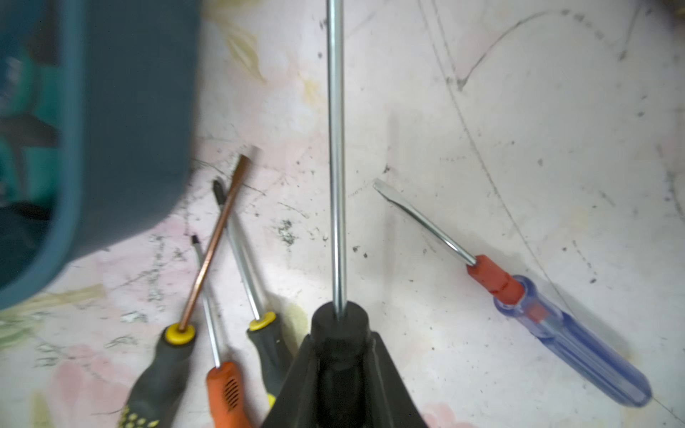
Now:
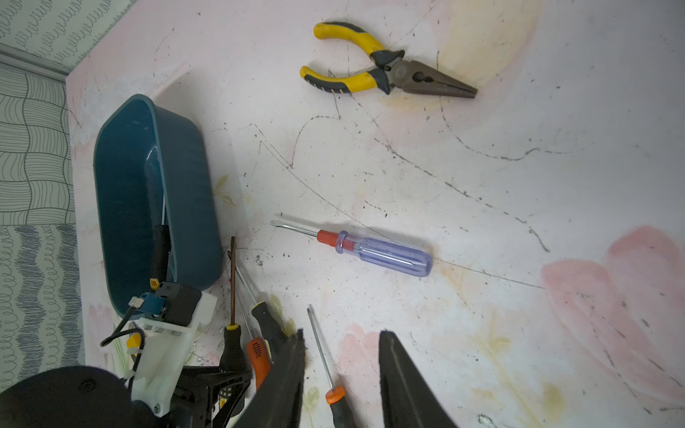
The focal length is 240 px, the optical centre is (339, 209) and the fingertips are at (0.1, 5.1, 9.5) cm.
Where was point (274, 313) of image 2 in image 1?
[290, 341]
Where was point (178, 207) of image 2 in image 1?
out of view
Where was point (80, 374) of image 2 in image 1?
out of view
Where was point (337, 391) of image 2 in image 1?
out of view
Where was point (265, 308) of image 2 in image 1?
[278, 330]
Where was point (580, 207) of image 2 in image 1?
out of view
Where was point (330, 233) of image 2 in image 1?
[499, 270]
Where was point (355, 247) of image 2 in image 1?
[543, 321]
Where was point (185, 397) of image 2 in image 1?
out of view
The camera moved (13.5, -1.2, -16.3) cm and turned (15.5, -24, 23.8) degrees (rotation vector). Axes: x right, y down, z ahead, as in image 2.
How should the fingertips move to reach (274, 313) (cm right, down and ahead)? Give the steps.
In image 1: (290, 341)
Lens distortion: small
With the camera's turn undone = (290, 341) rotated by (-15.5, 24, -23.8) degrees = (483, 442)
Disparity in x = 483 - 274 = 209 px
Pixels from centre = 483 - 339 = 144 px
Depth = (focal length · move right - pixels from centre · move ahead) / disparity = (240 · 13.5 - 144 · (-16.3)) / 209 = (3240 - (-2347.2)) / 209 = 5587.2 / 209 = 26.7 cm
Right of the camera ≈ -7.2 cm
Down from the camera ≈ 10.8 cm
From the fingertips = (right, down, depth) - fingertips = (-7.2, 10.8, 26.7) - (0.1, 5.1, 9.5) = (-7.3, 5.7, 17.2) cm
Would the fingertips close on that exact spot? no
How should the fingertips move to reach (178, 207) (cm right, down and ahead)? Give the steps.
In image 1: out of view, so can't triangulate
Depth by eye ≈ 26.6 cm
Right of the camera = (x - centre x) · depth / focal length = (178 - 339) · 26.6 / 240 = -17.8 cm
Down from the camera = (y - centre y) · depth / focal length = (207 - 209) · 26.6 / 240 = -0.2 cm
From the fingertips = (right, down, depth) - fingertips = (-17.8, -0.2, 26.6) - (0.1, 5.1, 9.5) = (-17.9, -5.3, 17.1) cm
Would the fingertips close on that exact spot? no
